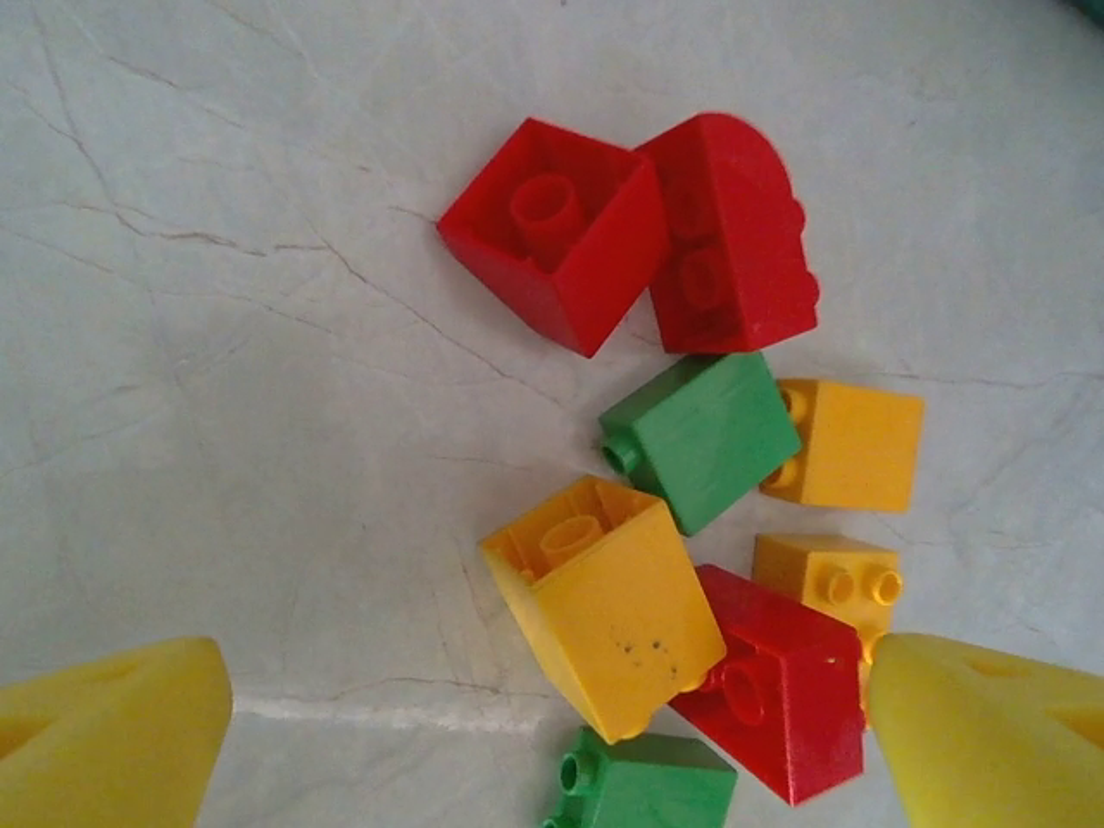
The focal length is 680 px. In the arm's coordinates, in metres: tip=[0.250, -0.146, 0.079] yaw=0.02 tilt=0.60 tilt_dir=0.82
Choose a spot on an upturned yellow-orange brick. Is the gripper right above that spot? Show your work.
Upturned yellow-orange brick: pixel (606, 608)
Where the gripper would land: (427, 571)
Offset right in the image ≈ 0.025 m
Offset up in the image ≈ -0.001 m
Image right, in the arm's axes = (cos(yaw), sin(yaw)) = (cos(0.02), sin(0.02)) = (1.000, 0.020)
Image up, in the arm's axes = (-sin(yaw), cos(yaw)) = (-0.020, 1.000)
Move = offset right * image right + offset up * image up = 0.025 * (1.000, 0.020) + (-0.001) * (-0.020, 1.000) = (0.025, -0.001) m
New position = tip + move = (0.250, -0.146) + (0.025, -0.001) = (0.275, -0.147) m
Distance to move = sqrt(0.025^2 + (-0.001)^2) = 0.025 m
Lined up (within 0.02 m)? 0.025 >= 0.02, so no
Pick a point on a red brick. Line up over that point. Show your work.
Red brick: pixel (780, 683)
Where the gripper would land: (427, 571)
Offset right in the image ≈ 0.054 m
Offset up in the image ≈ -0.016 m
Image right, in the arm's axes = (cos(yaw), sin(yaw)) = (cos(0.02), sin(0.02)) = (1.000, 0.020)
Image up, in the arm's axes = (-sin(yaw), cos(yaw)) = (-0.020, 1.000)
Move = offset right * image right + offset up * image up = 0.054 * (1.000, 0.020) + (-0.016) * (-0.020, 1.000) = (0.054, -0.015) m
New position = tip + move = (0.250, -0.146) + (0.054, -0.015) = (0.304, -0.161) m
Distance to move = sqrt(0.054^2 + (-0.015)^2) = 0.056 m
Lined up before the move (within 0.02 m)? 0.056 >= 0.02, so no
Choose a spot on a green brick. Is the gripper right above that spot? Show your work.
Green brick: pixel (706, 440)
Where the gripper would land: (427, 571)
Offset right in the image ≈ 0.059 m
Offset up in the image ≈ 0.028 m
Image right, in the arm's axes = (cos(yaw), sin(yaw)) = (cos(0.02), sin(0.02)) = (1.000, 0.020)
Image up, in the arm's axes = (-sin(yaw), cos(yaw)) = (-0.020, 1.000)
Move = offset right * image right + offset up * image up = 0.059 * (1.000, 0.020) + 0.028 * (-0.020, 1.000) = (0.058, 0.029) m
New position = tip + move = (0.250, -0.146) + (0.058, 0.029) = (0.308, -0.117) m
Distance to move = sqrt(0.058^2 + 0.029^2) = 0.065 m
Lined up (within 0.02 m)? 0.065 >= 0.02, so no
